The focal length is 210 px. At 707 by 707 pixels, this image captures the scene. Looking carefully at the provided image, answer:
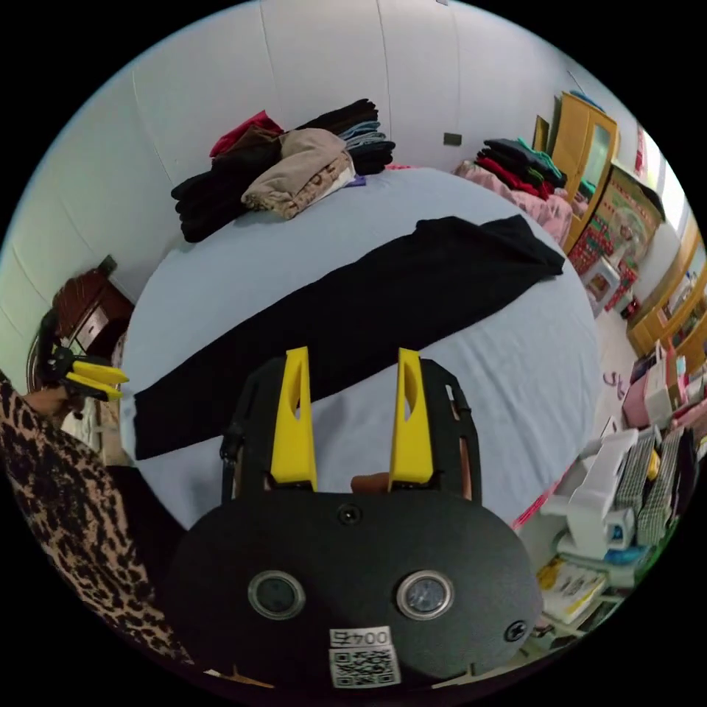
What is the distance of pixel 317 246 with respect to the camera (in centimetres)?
44.1

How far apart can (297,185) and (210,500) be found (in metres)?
0.793

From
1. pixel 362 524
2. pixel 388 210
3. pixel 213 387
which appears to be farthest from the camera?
pixel 388 210

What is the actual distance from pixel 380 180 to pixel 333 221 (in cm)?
39.6

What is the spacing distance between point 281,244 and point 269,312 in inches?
9.42

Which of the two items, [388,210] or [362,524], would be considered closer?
[362,524]

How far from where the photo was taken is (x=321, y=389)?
11.41 inches

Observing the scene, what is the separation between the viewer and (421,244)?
38.1 cm

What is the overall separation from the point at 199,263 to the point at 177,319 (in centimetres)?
23.7

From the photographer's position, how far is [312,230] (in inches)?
18.87

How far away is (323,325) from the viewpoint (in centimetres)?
32.7

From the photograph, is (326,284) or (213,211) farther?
(213,211)

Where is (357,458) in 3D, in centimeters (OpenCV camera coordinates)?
(0.3, 12.7, 24.5)

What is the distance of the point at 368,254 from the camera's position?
1.284 feet

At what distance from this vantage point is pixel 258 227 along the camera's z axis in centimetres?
53.6

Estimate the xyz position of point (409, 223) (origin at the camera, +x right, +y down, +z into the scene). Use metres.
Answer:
(0.142, -0.354, 0.458)

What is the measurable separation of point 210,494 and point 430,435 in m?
0.378

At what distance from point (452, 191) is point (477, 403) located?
31.12 inches

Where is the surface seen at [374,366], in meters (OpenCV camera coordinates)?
(0.028, 0.011, 0.297)

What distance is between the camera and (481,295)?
324mm

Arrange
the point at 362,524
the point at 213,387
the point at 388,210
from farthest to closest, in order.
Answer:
the point at 388,210 → the point at 213,387 → the point at 362,524

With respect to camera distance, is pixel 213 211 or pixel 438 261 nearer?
pixel 438 261

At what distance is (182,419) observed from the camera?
0.297 meters
